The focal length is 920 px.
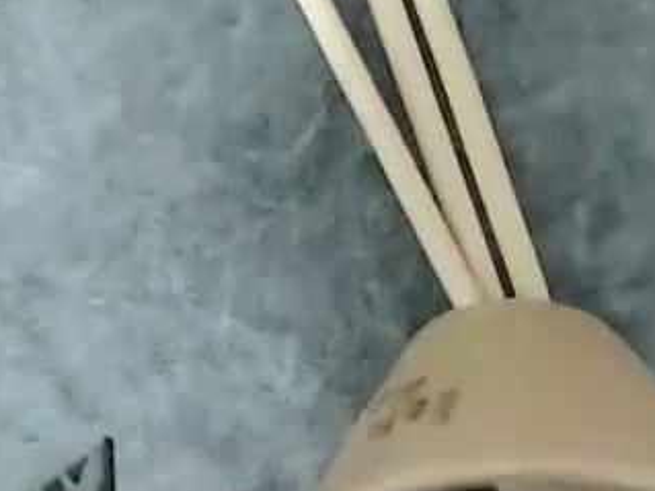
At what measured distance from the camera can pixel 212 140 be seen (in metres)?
0.18

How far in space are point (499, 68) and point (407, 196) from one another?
30mm

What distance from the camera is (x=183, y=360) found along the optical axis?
0.605ft

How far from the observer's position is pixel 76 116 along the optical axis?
0.18 metres

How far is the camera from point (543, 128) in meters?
0.19

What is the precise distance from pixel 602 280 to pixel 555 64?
0.04 m

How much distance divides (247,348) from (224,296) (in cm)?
1.1

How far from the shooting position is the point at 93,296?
18.3 cm

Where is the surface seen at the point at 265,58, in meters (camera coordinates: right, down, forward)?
(-0.012, -0.036, 0.187)

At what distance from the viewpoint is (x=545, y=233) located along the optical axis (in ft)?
0.63

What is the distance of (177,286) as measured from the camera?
184 millimetres

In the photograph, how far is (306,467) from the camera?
18.6cm

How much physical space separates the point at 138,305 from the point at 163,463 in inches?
1.30

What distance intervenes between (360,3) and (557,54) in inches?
1.56

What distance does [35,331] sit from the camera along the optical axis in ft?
0.60

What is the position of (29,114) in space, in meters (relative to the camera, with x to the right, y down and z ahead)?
(-0.059, -0.026, 0.182)

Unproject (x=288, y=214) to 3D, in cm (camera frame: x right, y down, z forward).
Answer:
(-0.8, -0.6, 18.6)
